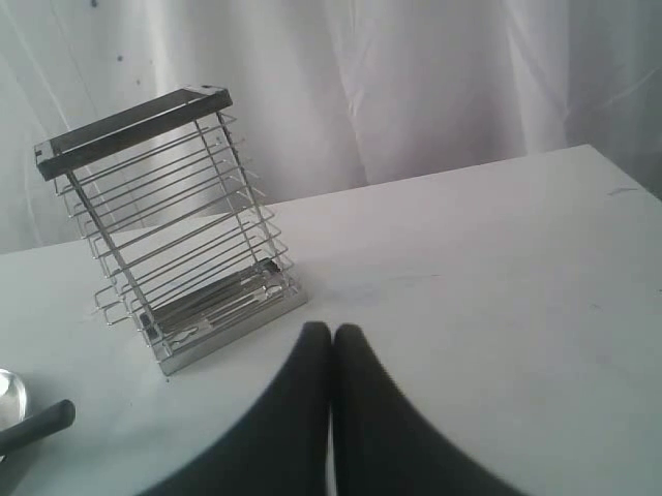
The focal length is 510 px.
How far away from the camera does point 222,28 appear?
2.715 ft

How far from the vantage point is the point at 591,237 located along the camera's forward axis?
0.55m

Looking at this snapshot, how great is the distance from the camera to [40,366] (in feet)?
1.72

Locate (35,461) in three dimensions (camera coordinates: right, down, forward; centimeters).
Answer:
(-23.3, 18.5, 40.6)

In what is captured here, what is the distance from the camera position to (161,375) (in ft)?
1.55

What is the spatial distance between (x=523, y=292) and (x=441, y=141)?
423 mm

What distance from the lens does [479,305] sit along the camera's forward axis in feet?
1.59

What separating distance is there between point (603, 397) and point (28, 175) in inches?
37.99

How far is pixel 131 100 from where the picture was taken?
2.954 feet

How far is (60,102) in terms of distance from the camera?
35.76 inches

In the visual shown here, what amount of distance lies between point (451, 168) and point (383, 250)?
334mm

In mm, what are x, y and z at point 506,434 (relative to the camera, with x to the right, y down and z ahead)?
(118, 138, 344)

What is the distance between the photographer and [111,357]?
51.6 centimetres

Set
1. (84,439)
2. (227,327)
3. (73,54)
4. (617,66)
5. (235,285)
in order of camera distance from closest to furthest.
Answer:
1. (84,439)
2. (227,327)
3. (235,285)
4. (617,66)
5. (73,54)

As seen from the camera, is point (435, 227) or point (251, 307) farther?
point (435, 227)

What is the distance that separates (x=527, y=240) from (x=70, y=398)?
1.599ft

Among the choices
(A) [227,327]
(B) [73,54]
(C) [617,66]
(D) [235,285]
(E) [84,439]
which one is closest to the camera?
(E) [84,439]

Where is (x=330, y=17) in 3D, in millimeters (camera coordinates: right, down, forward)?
(1, -328, 796)

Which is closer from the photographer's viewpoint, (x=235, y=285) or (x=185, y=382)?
(x=185, y=382)

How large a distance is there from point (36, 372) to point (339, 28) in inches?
24.49

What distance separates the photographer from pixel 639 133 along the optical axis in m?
0.78

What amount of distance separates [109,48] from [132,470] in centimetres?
72.0

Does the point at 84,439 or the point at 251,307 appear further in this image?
the point at 251,307
